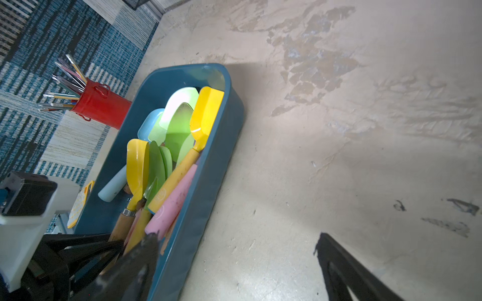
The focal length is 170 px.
Say whether the pink handle seen at (x=158, y=226) is left of the gripper. Reply YES or NO.

YES.

Do we move right or left to line up with the yellow shovel seen at (x=209, y=99)?

For the yellow shovel seen at (x=209, y=99), it's left.

Tell me whether the jaws would still fall short of the pink handle seen at (x=158, y=226) once pushed 0.05m along their axis. Reply YES or NO.

YES.

In 3D, how far are the fingertips from the wooden handle seen at (x=181, y=169)?

0.187m.

How far is the yellow shovel seen at (x=209, y=99) beyond where the jaws currently end, along the gripper axis?

The yellow shovel seen at (x=209, y=99) is 0.222m ahead.

